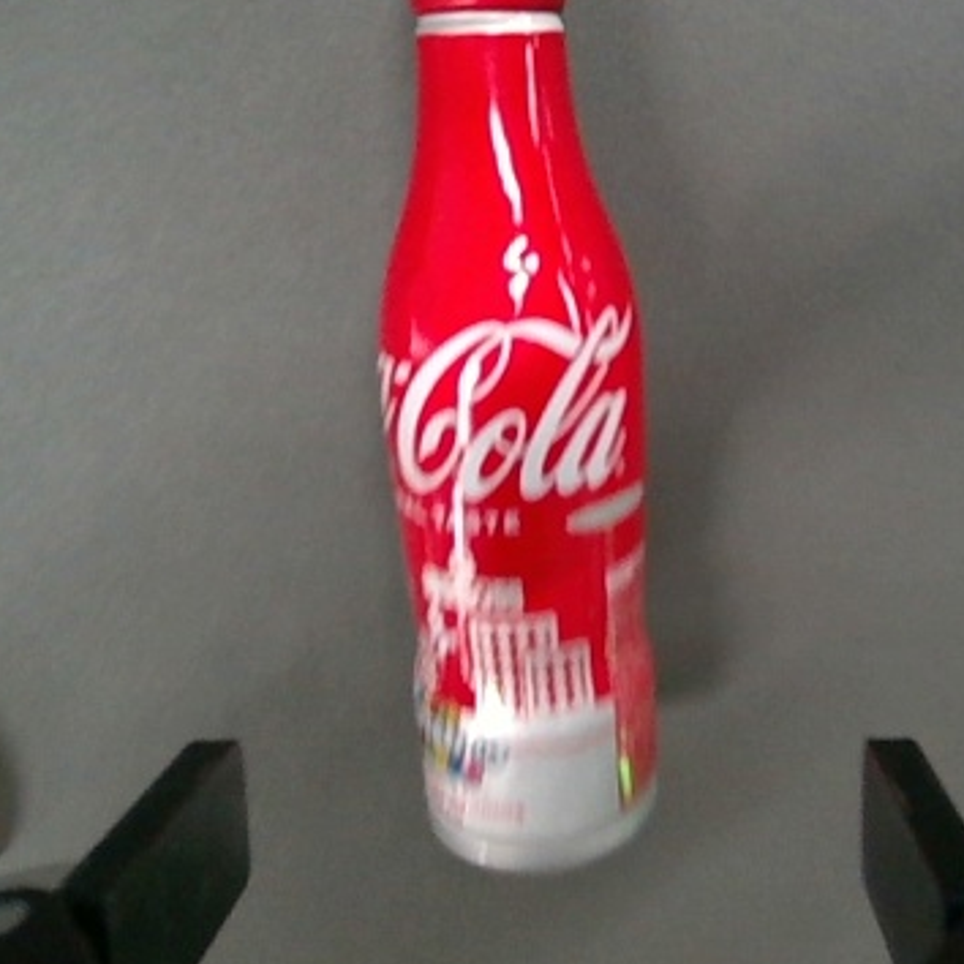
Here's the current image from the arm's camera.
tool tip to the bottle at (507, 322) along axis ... 0.037 m
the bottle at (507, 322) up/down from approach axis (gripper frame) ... up: 0.062 m
